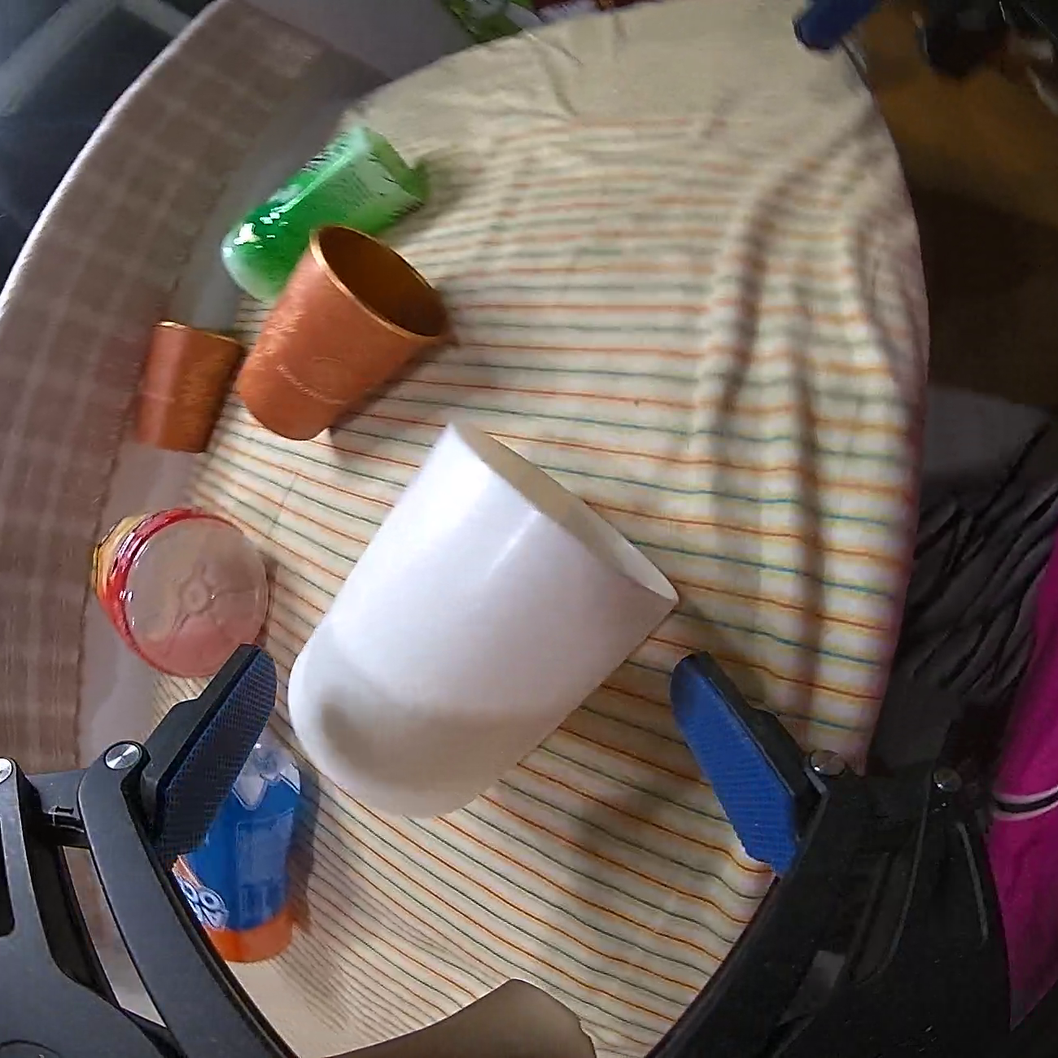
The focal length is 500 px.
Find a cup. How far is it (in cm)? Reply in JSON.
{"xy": [494, 601], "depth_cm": 9.6}
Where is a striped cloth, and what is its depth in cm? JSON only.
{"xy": [666, 237], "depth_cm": 16.3}
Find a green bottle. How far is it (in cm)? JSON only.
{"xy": [358, 181], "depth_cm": 22.0}
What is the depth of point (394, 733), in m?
0.11
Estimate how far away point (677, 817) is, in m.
0.12
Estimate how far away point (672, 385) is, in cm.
15.4
